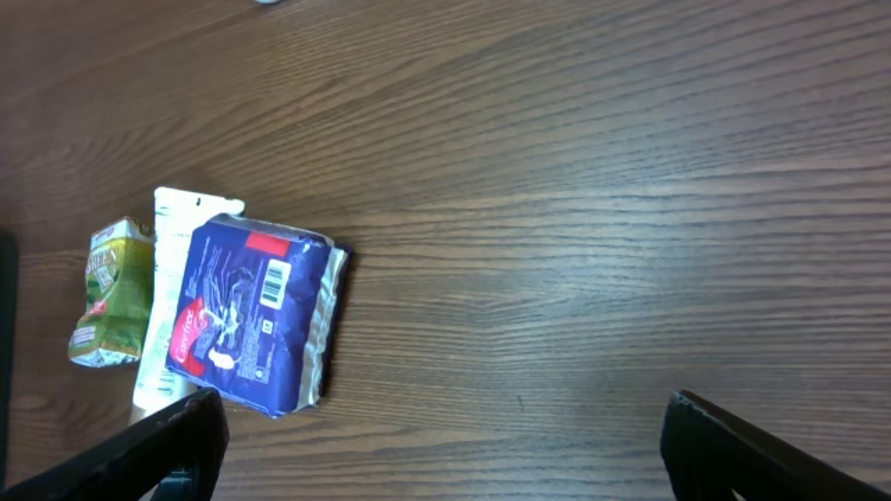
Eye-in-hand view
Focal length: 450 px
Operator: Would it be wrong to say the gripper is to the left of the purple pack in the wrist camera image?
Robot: yes
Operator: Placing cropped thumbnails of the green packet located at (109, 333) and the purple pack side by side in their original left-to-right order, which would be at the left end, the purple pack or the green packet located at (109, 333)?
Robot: the green packet
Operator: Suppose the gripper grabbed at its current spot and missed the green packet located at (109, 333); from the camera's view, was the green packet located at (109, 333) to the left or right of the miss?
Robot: left
